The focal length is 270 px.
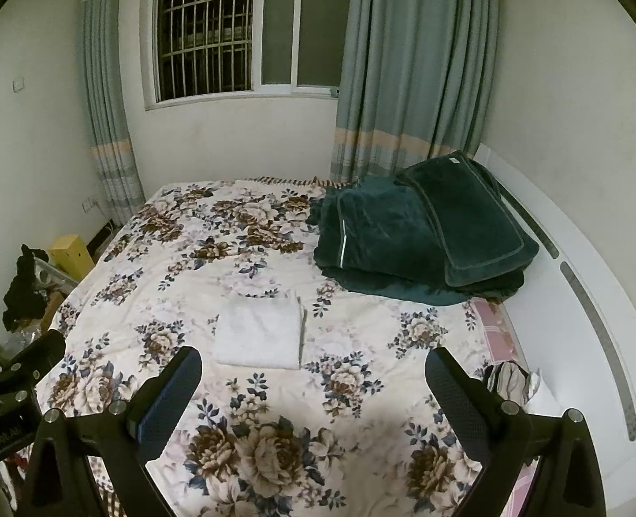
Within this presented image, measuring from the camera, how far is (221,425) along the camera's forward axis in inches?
24.79

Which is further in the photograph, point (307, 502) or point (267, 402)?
point (267, 402)

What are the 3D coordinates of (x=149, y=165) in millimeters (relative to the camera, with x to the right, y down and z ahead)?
(-1590, -898, 2101)

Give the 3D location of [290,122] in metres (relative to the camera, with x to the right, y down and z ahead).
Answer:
(-0.213, -1.083, 1.955)

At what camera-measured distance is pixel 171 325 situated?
2.804ft

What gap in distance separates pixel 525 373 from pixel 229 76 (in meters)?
2.735

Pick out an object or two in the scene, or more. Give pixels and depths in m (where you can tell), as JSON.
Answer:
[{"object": "white headboard", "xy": [579, 280]}, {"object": "small striped cloth", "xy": [511, 382], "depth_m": 0.705}]

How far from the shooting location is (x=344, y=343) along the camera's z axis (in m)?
0.865

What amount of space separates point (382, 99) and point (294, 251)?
55.52 inches

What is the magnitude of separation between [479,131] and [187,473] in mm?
2195

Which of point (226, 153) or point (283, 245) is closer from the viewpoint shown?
point (283, 245)

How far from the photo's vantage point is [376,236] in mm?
1069

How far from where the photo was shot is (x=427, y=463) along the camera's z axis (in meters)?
0.567

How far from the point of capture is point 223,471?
1.726ft

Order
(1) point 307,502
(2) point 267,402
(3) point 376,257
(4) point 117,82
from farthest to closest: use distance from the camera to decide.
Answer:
(4) point 117,82 → (3) point 376,257 → (2) point 267,402 → (1) point 307,502

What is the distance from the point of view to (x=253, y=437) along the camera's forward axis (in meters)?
0.619

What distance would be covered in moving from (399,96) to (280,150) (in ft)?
3.410

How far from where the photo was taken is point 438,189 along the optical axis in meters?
1.246
